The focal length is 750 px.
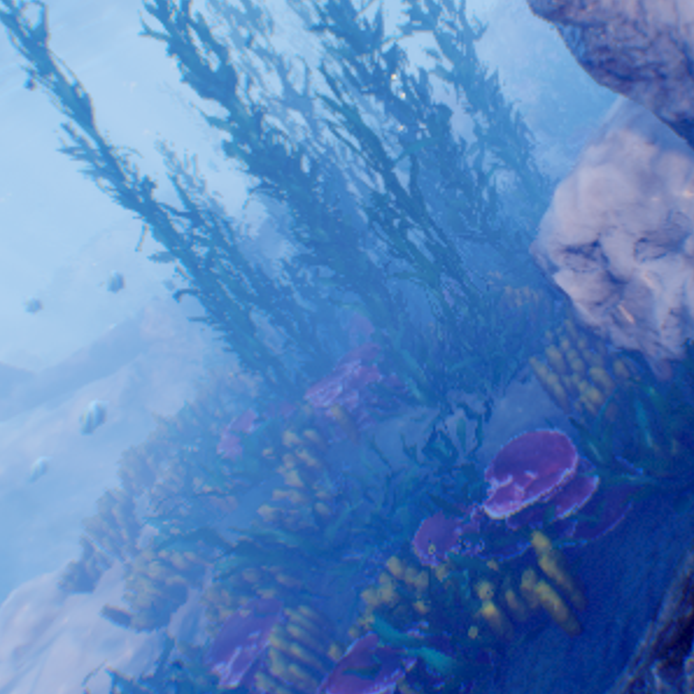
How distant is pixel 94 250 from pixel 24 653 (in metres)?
29.1

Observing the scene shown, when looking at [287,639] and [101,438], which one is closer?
[287,639]

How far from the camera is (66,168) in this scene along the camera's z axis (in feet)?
213

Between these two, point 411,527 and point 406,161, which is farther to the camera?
point 406,161

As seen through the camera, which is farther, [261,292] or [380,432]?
[261,292]

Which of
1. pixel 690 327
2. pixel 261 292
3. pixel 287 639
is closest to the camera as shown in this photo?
pixel 690 327

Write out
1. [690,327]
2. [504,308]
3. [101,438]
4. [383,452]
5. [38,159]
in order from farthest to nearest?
[38,159] > [101,438] > [504,308] > [383,452] > [690,327]

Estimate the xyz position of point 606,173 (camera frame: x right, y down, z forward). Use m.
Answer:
(2.84, -1.90, 7.61)

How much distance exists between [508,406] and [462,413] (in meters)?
0.63

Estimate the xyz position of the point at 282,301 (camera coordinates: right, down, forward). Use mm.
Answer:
(-1034, -884, 13367)

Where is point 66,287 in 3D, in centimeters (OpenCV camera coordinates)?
(-1389, -341, 4050)

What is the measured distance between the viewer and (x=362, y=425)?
1131 cm

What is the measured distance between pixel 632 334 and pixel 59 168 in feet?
212

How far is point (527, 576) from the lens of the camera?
654cm

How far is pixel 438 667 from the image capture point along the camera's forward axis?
21.4 ft

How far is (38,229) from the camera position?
63675mm

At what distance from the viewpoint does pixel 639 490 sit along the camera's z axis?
629 centimetres

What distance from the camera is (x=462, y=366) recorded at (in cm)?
994

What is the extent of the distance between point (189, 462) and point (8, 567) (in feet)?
49.3

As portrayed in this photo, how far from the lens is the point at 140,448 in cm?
1674

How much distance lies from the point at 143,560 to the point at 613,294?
29.1ft

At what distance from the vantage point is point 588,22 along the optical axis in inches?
261

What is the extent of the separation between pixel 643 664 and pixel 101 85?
75.2 m
